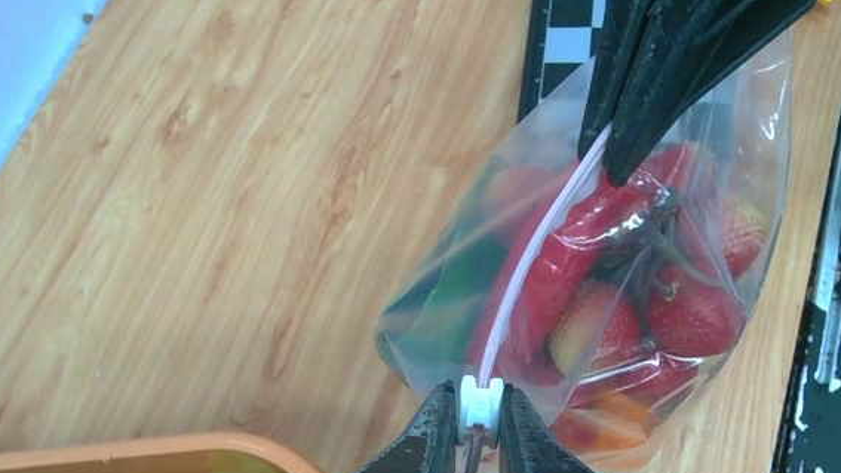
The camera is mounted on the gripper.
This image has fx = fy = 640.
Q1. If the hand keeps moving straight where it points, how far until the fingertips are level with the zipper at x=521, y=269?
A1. 2.9 cm

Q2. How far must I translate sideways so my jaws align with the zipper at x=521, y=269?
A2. right by 1.0 cm

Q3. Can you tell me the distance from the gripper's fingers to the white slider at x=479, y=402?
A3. 1.1 cm

